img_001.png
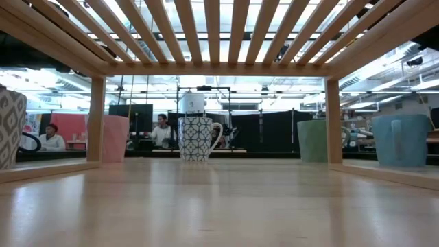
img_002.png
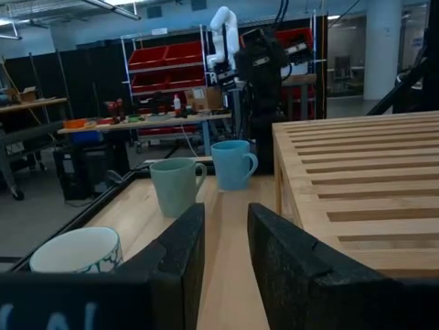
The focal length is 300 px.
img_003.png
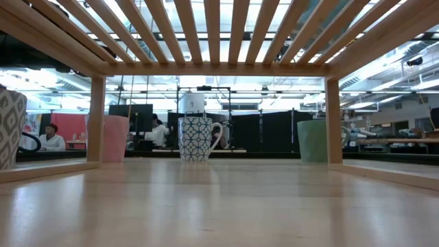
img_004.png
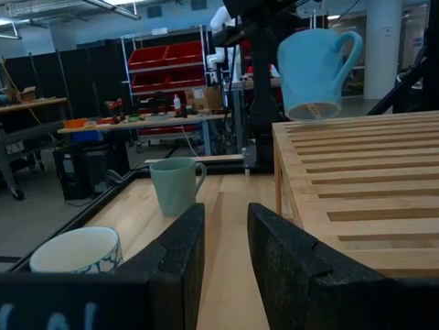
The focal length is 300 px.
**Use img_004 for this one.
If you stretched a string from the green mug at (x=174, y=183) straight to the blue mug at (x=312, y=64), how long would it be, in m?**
That's roughly 0.30 metres.

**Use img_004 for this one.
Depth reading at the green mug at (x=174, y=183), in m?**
The green mug at (x=174, y=183) sits about 0.55 metres away.

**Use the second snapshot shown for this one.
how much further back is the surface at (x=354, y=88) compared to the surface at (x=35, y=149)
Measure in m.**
It's 1.38 metres deeper.

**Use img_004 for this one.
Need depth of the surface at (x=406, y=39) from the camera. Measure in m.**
Estimated at 4.59 metres.

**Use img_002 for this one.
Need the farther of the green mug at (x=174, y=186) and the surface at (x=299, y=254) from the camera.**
The farther one is the green mug at (x=174, y=186).

